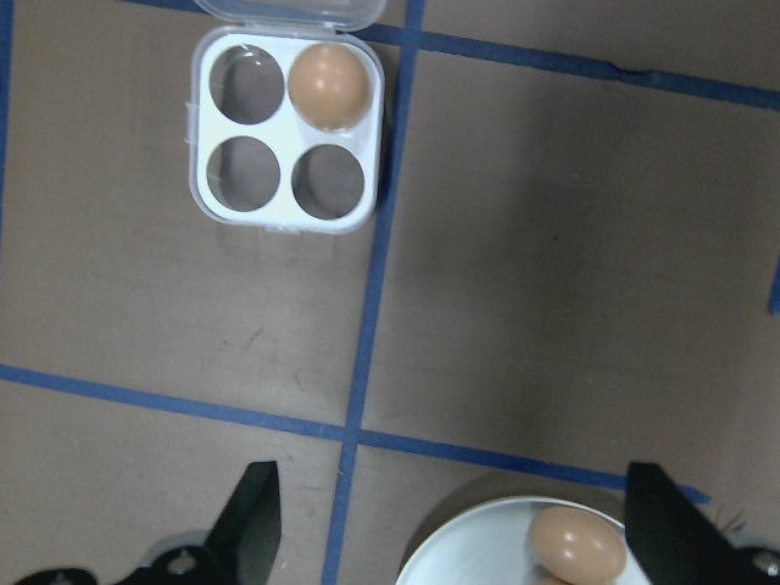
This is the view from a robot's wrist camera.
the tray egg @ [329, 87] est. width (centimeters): 4.0
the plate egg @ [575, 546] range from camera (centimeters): 32.4
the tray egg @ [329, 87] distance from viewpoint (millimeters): 274
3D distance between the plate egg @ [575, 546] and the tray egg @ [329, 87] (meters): 0.286
